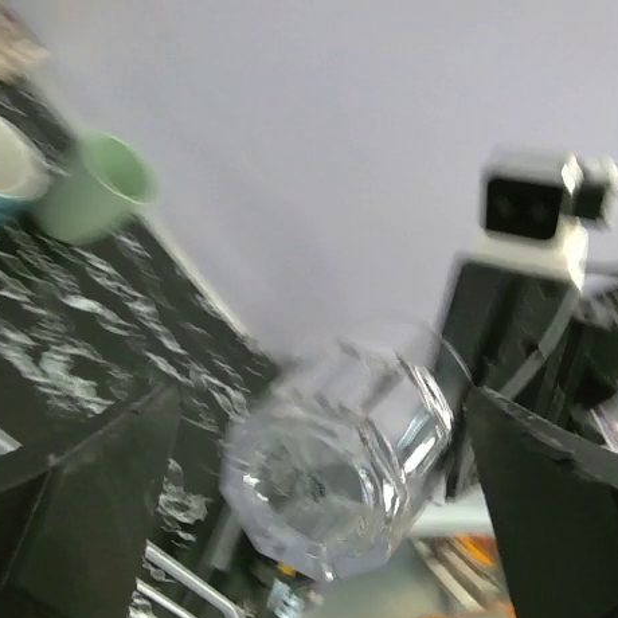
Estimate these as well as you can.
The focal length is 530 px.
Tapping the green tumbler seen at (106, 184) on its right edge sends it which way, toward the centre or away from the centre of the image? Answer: Away from the centre.
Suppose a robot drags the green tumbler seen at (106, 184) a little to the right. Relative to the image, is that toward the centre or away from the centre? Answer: Toward the centre.
